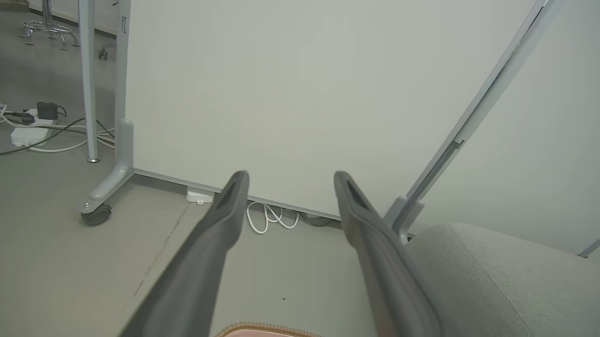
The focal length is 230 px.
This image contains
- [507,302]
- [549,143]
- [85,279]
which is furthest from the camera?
[549,143]

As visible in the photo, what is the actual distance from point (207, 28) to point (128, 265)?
62.0 cm

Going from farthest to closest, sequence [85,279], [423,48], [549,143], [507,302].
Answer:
[549,143], [423,48], [85,279], [507,302]

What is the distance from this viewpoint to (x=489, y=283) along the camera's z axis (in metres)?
0.435

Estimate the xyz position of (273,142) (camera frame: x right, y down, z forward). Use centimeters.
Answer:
(-8.4, -5.9, 71.7)

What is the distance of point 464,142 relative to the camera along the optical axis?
75.3cm

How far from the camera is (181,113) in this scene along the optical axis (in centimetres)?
65.5

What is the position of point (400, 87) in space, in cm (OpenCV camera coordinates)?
(29.0, -21.5, 65.4)

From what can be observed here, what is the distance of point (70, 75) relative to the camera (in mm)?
1332

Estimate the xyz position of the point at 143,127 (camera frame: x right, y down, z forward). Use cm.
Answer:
(-46.5, -10.2, 67.0)

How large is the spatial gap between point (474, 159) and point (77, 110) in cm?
169.3

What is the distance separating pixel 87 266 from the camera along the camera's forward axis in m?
0.515

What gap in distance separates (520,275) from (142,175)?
43.61 inches

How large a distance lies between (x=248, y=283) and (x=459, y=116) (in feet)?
2.644

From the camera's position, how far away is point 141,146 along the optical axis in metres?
0.699

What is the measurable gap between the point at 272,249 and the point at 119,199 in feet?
1.672

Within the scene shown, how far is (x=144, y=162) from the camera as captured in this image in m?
0.725

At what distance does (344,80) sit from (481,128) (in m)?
0.493

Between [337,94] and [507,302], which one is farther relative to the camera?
[337,94]

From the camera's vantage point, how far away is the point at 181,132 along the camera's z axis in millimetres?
683

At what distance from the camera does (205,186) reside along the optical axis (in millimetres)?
782

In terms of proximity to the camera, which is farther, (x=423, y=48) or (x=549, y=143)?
(x=549, y=143)

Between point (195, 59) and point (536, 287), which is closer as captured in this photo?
point (536, 287)
